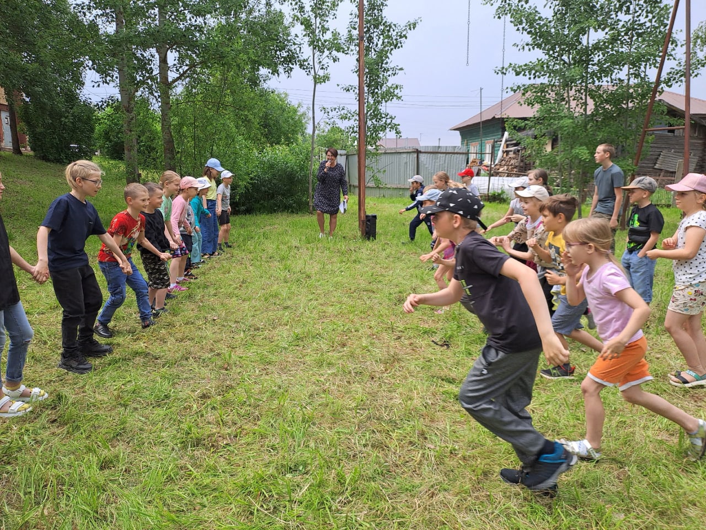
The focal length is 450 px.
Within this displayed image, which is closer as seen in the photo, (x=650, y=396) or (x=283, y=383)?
(x=650, y=396)

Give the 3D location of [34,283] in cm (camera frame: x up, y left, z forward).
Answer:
(-30, 518, 738)

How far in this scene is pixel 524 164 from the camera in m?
23.5

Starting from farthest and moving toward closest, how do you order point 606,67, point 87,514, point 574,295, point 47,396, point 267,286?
point 606,67, point 267,286, point 47,396, point 574,295, point 87,514

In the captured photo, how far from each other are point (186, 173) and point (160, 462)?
38.6ft

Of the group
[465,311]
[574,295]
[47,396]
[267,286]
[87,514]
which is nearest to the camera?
[87,514]

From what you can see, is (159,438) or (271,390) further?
(271,390)

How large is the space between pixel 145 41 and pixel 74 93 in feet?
22.3

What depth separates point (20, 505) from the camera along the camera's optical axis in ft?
8.57

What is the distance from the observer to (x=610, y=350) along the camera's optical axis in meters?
2.50

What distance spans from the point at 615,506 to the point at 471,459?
32.5 inches

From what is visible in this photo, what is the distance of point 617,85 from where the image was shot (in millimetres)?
11734

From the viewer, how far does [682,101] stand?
83.7ft

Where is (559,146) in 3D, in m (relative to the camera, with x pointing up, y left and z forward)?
(3.16, -5.51, 12.10)

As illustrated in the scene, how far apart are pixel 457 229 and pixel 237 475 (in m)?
2.04

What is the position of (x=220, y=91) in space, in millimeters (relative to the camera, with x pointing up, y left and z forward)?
(5061, 3870, 13234)

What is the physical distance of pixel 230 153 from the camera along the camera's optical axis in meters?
13.8

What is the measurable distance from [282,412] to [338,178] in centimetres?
780

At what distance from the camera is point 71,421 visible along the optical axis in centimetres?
345

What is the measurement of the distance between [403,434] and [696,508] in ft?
5.66

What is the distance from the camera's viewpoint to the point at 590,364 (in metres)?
4.43

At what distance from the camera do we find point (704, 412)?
3553 mm

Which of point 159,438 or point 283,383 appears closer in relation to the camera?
point 159,438
